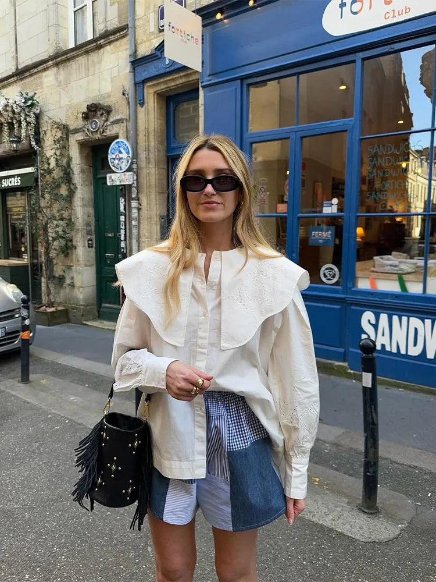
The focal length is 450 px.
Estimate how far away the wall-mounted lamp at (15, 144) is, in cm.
932.8
